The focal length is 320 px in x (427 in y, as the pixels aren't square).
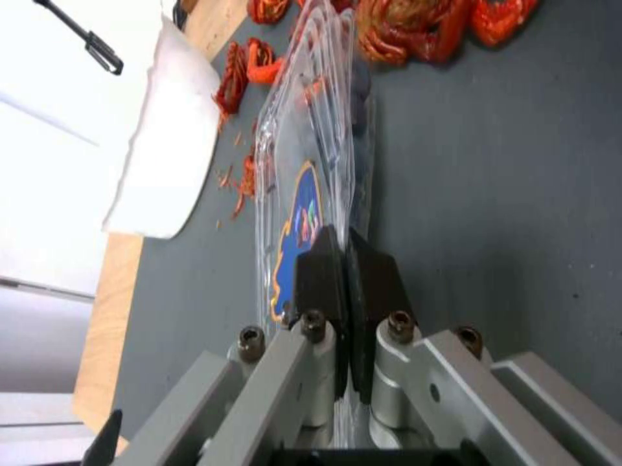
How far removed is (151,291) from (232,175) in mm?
215

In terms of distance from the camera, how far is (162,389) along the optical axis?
0.351 metres

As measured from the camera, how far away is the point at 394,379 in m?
0.089

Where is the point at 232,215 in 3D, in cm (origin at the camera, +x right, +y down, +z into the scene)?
(-7.7, -1.5, 30.4)

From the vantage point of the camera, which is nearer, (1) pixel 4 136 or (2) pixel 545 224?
(2) pixel 545 224

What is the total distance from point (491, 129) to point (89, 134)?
1252 mm

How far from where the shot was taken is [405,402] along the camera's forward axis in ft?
0.296

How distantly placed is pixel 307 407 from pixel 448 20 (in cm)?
14.8

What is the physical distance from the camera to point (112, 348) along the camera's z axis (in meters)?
0.535

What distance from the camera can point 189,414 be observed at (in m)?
0.066

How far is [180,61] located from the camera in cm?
34.2

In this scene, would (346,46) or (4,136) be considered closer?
(346,46)

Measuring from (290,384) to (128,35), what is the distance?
88.5 centimetres

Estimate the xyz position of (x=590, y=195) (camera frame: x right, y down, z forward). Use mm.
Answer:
(100, -11, 112)

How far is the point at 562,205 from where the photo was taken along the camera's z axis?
11.8 cm

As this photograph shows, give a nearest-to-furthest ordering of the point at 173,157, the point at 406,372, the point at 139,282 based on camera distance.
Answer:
the point at 406,372, the point at 173,157, the point at 139,282

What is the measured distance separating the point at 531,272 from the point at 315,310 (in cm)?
8.9

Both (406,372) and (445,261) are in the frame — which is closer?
(406,372)

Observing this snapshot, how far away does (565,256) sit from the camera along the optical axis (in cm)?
11.4

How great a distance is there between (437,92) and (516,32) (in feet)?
0.126

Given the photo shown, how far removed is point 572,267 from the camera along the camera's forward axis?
11.2 centimetres

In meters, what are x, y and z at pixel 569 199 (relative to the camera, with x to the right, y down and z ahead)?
(0.096, -0.011, 0.117)

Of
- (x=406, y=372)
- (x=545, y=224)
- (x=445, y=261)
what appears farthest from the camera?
(x=445, y=261)
